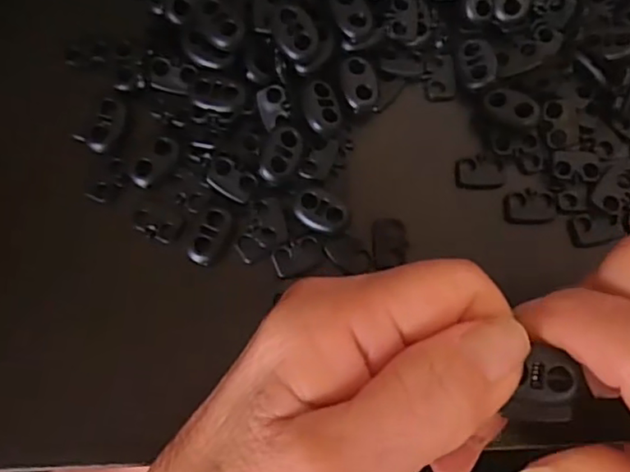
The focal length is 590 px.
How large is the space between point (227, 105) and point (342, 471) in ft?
0.453

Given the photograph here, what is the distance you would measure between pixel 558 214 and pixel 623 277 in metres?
0.084

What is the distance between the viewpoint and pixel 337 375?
0.131m

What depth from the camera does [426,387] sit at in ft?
0.405

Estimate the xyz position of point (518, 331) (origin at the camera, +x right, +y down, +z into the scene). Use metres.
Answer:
(0.048, 0.023, 0.139)

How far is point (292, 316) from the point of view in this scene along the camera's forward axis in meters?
0.138

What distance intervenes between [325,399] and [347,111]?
120 mm

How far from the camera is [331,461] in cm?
12.0

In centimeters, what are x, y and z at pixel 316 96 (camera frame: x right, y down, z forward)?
(0.1, -5.0, 21.2)

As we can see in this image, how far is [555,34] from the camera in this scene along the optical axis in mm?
222

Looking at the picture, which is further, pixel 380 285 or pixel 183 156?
pixel 183 156

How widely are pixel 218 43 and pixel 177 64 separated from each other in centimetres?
1.8

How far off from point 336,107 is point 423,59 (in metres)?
0.040

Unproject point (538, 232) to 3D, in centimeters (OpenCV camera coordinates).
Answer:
(8.2, -0.1, 21.6)

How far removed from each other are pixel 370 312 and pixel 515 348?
0.035 metres

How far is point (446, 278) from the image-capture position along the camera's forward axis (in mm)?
141

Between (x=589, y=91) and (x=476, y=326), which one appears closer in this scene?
(x=476, y=326)

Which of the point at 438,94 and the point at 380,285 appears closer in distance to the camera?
the point at 380,285

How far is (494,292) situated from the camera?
145mm

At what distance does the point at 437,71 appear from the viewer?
22.3cm

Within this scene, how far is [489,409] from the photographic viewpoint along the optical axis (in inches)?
5.13
